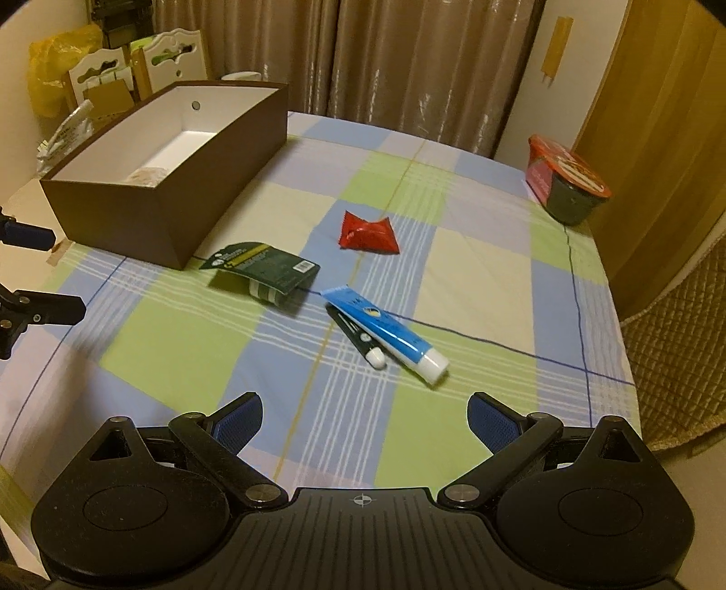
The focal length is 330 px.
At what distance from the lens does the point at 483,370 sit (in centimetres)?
32.4

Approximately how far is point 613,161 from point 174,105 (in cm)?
91.9

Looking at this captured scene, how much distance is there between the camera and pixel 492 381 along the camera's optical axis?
1.039 feet

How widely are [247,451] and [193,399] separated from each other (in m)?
0.069

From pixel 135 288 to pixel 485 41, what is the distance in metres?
1.472

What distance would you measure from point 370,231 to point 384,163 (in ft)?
0.727

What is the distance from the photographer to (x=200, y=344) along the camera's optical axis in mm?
303

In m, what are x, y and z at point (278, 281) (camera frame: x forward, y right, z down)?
(0.320, -0.080, -0.032)

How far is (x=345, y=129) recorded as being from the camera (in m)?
0.608

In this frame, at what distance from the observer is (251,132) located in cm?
40.7

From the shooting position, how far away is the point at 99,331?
0.290 metres

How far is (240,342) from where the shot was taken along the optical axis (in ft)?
1.018

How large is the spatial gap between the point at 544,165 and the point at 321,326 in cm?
47.5

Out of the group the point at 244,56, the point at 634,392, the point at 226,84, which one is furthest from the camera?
the point at 244,56

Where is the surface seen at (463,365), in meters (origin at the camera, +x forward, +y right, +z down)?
(0.325, 0.102, 0.051)

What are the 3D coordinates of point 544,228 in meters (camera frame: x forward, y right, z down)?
(0.491, 0.304, -0.142)

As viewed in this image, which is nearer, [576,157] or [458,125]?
[576,157]

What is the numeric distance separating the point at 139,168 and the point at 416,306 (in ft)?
1.754

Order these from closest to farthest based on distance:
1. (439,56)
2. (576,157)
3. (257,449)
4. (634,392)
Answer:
(257,449)
(634,392)
(576,157)
(439,56)

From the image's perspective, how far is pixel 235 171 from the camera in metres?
0.409

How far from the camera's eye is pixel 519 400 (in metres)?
0.307

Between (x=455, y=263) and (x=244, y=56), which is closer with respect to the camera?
(x=455, y=263)

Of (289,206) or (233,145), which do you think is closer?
(233,145)
